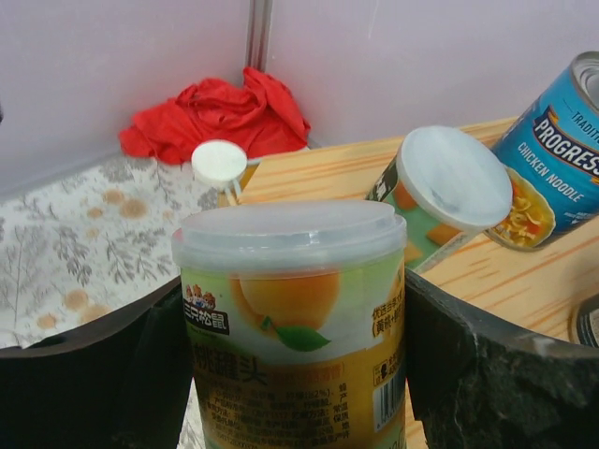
- quick check: point x=559, y=169 or the peach can at x=285, y=365 closer to cam?
- Going with the peach can at x=285, y=365.
- Give me the range from the camera to point x=476, y=226. A rough figure will do.
- Maybe 18 cm.
- How distant is point x=548, y=26 from point x=358, y=276? A rough figure will do.
- Close to 46 cm.
- Using depth, how far is point x=266, y=119 from the peach can at x=285, y=365? A rough figure will do.
- It comes to 67 cm.
- Between point x=358, y=276 and point x=445, y=276, which is nearer the lens?
- Closer: point x=358, y=276
